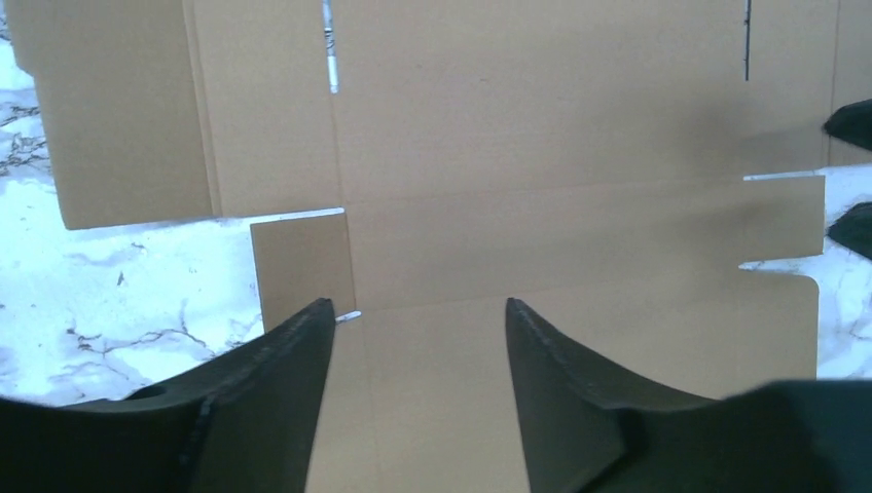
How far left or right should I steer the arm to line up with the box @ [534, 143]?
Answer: right by 6.3 cm
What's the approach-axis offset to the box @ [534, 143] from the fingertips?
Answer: 13.4 cm
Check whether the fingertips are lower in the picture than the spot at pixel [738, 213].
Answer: yes
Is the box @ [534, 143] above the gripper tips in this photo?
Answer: yes
